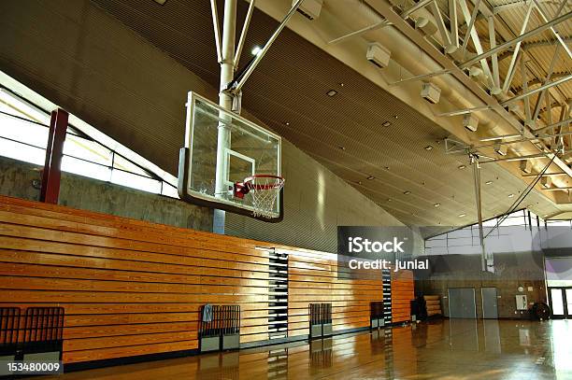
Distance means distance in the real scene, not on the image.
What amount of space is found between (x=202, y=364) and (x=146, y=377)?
1.41m

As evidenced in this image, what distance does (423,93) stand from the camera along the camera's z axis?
9.34 meters

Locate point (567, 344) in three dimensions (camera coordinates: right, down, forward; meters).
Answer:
(6.33, 3.46, 10.10)

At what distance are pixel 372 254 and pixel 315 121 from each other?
8.52 meters

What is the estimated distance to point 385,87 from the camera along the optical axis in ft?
29.6

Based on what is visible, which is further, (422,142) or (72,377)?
(422,142)

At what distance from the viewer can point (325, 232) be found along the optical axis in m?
13.7

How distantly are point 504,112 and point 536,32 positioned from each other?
11.5ft

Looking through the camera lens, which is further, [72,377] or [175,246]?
[175,246]

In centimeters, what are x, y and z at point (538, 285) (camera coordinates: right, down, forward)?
(1200, 453, 2134)

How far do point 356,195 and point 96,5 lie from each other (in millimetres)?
10974

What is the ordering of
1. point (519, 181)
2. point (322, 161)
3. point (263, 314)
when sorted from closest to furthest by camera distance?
point (263, 314), point (322, 161), point (519, 181)

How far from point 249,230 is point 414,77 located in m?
4.83

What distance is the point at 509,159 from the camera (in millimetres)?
11922

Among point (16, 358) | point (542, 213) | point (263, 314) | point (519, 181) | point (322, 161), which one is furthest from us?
point (542, 213)

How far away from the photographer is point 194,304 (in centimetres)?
826

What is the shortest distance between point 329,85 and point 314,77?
423 millimetres

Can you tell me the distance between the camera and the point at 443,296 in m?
23.1

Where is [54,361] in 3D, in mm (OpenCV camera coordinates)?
(-3051, 2268, 5930)

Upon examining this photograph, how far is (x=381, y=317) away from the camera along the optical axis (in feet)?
54.1

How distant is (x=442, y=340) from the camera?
11305 millimetres

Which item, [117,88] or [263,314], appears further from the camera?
[263,314]

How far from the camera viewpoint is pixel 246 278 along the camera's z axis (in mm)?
9688
